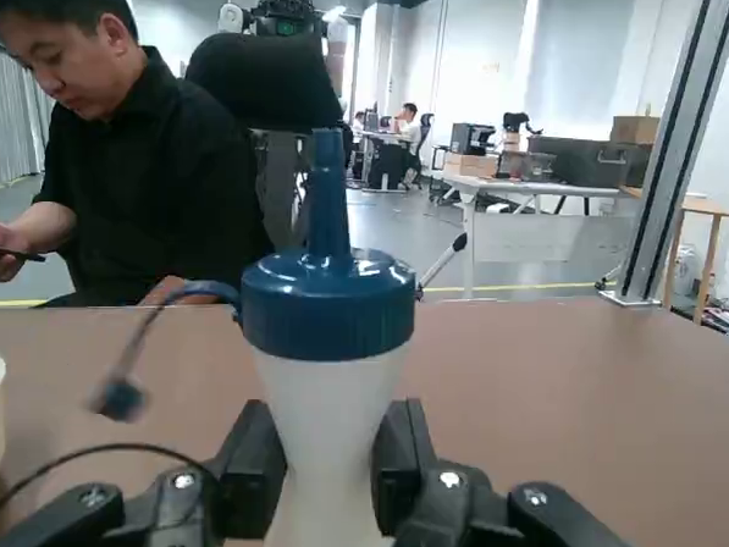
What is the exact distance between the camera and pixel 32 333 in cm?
41.9

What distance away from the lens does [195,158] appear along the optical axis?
2.413ft

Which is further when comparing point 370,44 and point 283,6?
point 370,44

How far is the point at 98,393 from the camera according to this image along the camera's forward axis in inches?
13.41

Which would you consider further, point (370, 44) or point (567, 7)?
point (370, 44)

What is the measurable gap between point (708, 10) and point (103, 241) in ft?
2.998

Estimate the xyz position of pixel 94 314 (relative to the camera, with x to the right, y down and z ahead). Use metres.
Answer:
(-0.269, 0.041, 0.468)

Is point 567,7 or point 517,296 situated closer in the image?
point 517,296

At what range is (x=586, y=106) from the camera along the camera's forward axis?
14.579ft

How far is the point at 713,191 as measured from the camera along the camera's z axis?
316.9 centimetres

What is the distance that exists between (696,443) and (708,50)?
0.462 metres

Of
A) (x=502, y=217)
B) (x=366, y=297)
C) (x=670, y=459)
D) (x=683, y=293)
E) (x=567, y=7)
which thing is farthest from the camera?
(x=567, y=7)

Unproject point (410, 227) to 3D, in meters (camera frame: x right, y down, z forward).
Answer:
(0.437, -0.432, 4.457)

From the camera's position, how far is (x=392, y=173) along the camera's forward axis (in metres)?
5.535

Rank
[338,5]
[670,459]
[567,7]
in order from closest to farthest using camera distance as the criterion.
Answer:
[670,459], [567,7], [338,5]

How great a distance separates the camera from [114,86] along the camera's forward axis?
694 mm

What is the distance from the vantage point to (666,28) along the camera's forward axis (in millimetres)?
3727

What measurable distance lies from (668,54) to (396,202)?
2919 millimetres

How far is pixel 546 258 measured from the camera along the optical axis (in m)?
2.436

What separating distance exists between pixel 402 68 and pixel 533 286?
11.717 ft

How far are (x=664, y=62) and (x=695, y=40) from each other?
158.59 inches

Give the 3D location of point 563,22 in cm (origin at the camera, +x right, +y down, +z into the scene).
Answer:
(198.4, -250.4, 466.3)

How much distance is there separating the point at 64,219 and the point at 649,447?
92.5 cm
